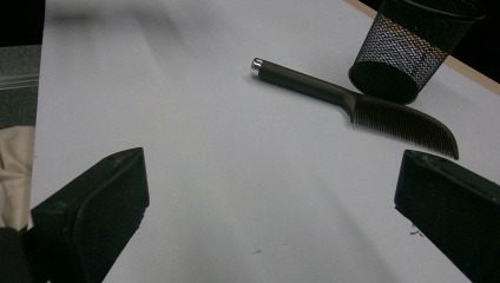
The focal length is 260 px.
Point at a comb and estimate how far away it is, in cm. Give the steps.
Pixel: (354, 106)
Endpoints: (257, 71), (455, 141)
Apparent span = √((455 − 257)² + (141 − 71)²) = 210 px
Actual span ≈ 20.8 cm
Depth = focal length × actual span / apparent span = 260 × 20.8 / 210 = 25.8 cm
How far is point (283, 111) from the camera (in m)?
0.253
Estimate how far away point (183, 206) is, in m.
0.173
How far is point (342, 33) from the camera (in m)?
0.399
